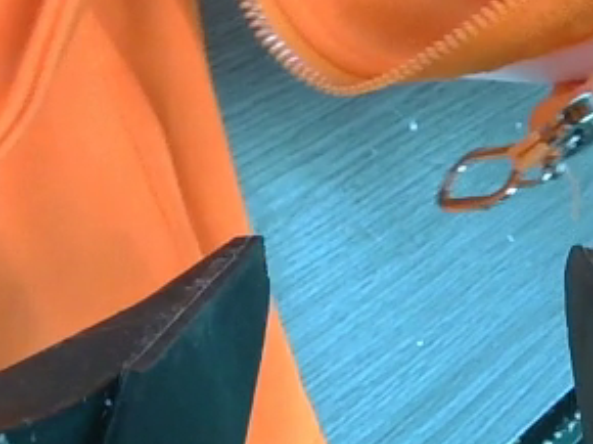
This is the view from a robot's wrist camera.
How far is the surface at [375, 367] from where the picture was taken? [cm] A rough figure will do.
It's roughly 28 cm from the lens.
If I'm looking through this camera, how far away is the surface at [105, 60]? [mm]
Its depth is about 209 mm.
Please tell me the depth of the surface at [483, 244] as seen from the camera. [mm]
299 mm from the camera.
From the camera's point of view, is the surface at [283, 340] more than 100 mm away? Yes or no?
yes
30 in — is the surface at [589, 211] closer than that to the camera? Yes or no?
yes
